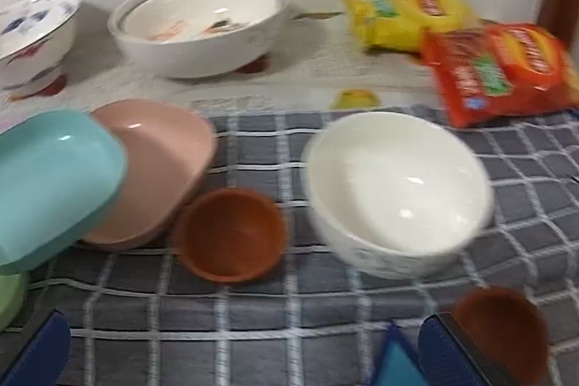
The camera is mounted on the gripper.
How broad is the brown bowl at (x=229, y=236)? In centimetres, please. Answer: Around 7.3 centimetres across.
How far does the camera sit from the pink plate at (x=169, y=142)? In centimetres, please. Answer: The camera is 35.0 centimetres from the pink plate at (x=169, y=142).
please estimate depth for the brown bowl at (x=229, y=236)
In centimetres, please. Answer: Around 28.8 centimetres.
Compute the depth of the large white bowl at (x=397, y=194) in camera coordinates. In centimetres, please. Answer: Roughly 28.6 centimetres from the viewpoint.
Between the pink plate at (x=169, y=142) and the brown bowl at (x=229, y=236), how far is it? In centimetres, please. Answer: Roughly 11.0 centimetres.
